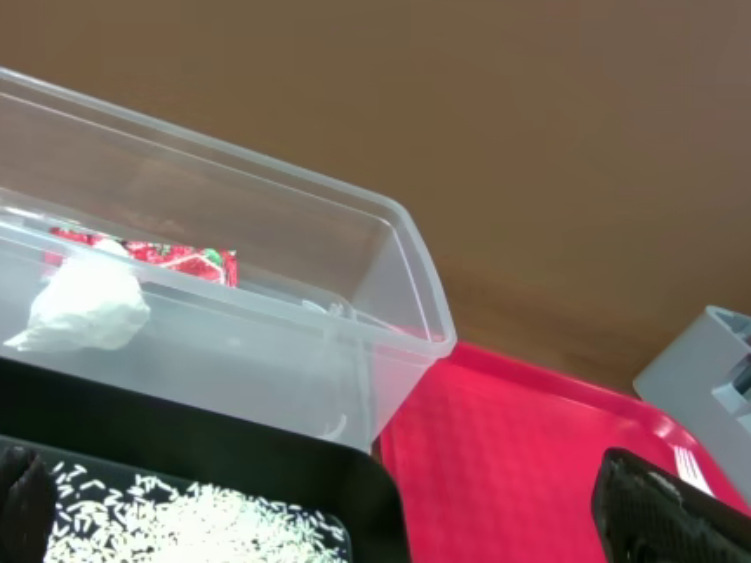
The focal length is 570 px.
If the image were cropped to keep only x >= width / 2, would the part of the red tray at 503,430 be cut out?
no
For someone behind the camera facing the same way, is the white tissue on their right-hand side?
no
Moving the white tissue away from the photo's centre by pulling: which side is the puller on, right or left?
left
